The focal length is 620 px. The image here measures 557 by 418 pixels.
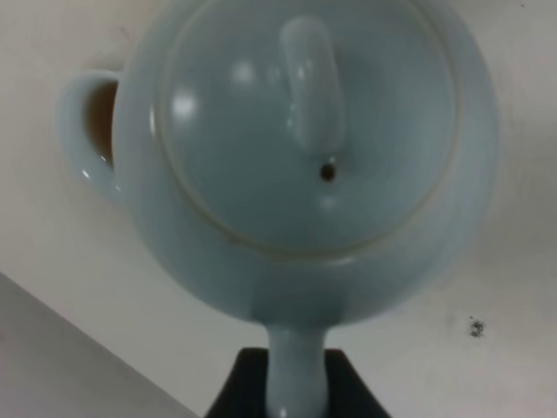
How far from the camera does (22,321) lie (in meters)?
0.421

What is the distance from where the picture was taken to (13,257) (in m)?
0.379

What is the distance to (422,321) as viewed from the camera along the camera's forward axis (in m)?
0.288

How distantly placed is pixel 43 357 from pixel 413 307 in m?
0.277

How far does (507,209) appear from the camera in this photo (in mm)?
238

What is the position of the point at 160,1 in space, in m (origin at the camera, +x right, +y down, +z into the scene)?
(-0.045, -0.078, 0.239)

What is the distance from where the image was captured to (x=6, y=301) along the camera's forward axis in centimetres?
41.3

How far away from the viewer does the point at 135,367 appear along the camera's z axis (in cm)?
40.1

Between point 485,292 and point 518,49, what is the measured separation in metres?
0.106

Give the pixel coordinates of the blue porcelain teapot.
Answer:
[303,145]

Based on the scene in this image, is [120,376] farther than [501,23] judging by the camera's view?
Yes

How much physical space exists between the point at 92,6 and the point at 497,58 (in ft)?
0.508

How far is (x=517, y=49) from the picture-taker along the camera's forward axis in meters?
0.203

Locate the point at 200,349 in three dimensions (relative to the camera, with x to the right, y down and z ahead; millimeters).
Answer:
(-46, 82, 365)

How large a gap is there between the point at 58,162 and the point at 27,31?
67 millimetres

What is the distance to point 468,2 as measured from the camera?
20.0 centimetres

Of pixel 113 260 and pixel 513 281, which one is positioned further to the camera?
pixel 113 260

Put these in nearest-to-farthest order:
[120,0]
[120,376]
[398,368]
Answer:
[120,0] < [398,368] < [120,376]
